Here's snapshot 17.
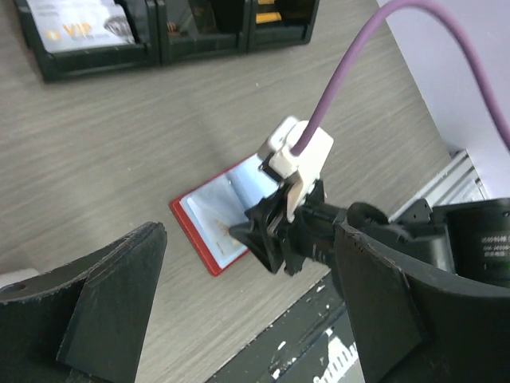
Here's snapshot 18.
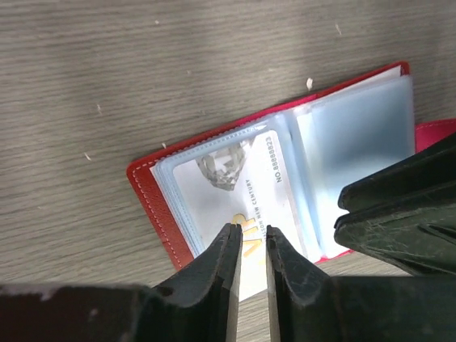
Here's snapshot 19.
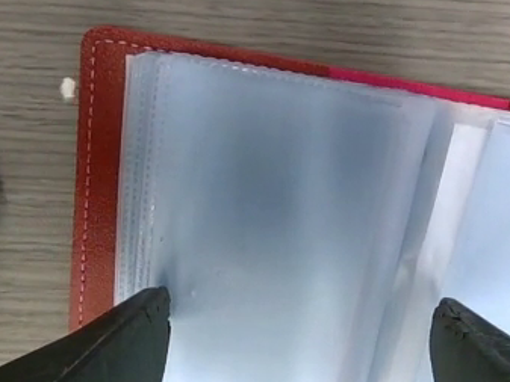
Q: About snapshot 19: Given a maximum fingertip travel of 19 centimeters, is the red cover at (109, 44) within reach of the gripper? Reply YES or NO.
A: YES
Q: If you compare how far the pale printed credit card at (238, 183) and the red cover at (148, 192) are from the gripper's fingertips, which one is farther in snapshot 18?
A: the red cover
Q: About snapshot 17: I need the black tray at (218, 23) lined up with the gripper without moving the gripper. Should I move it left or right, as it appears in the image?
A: right
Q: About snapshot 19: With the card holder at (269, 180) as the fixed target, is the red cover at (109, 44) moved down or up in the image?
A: down
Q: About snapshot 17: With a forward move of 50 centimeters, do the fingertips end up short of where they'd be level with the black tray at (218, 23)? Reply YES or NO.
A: NO
